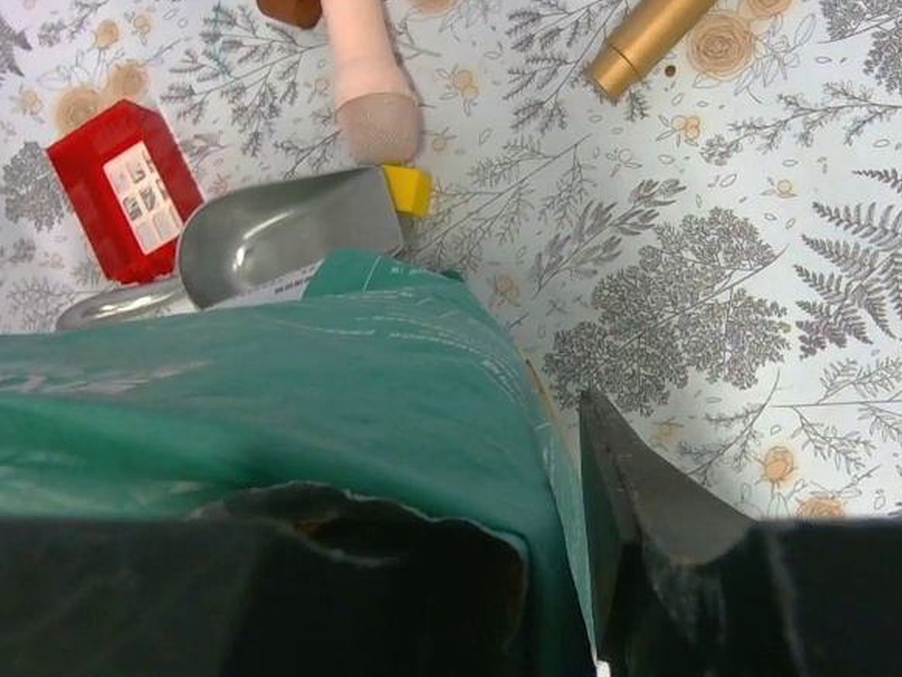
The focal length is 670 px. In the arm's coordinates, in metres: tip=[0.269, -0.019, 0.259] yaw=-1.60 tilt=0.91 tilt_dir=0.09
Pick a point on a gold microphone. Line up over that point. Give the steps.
Gold microphone: pixel (657, 37)
Going straight down, the gripper lands at: (617, 368)
Error right in the picture ≈ 0.026 m
Error up in the picture ≈ 0.187 m
Picture right, in the arm's axes = (cos(yaw), sin(yaw)) = (cos(-1.60), sin(-1.60)) = (-0.029, -1.000)
Picture up, in the arm's axes = (-sin(yaw), cos(yaw)) = (1.000, -0.029)
Move = error right × picture right + error up × picture up = 0.026 × (-0.029, -1.000) + 0.187 × (1.000, -0.029) = (0.186, -0.031) m
Target = tip + move = (0.269, -0.019) + (0.186, -0.031) = (0.455, -0.050) m
Length of the move = √(0.186² + (-0.031)²) = 0.189 m
Lined up already (within 0.02 m)? 0.189 ≥ 0.02, so no
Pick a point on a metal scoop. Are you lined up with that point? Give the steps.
Metal scoop: pixel (264, 231)
Going straight down, the gripper lands at: (617, 368)
Error right in the picture ≈ -0.229 m
Error up in the picture ≈ 0.088 m
Picture right, in the arm's axes = (cos(yaw), sin(yaw)) = (cos(-1.60), sin(-1.60)) = (-0.029, -1.000)
Picture up, in the arm's axes = (-sin(yaw), cos(yaw)) = (1.000, -0.029)
Move = error right × picture right + error up × picture up = -0.229 × (-0.029, -1.000) + 0.088 × (1.000, -0.029) = (0.095, 0.226) m
Target = tip + move = (0.269, -0.019) + (0.095, 0.226) = (0.364, 0.207) m
Length of the move = √(0.095² + 0.226²) = 0.245 m
Lined up (within 0.02 m)? 0.245 ≥ 0.02, so no
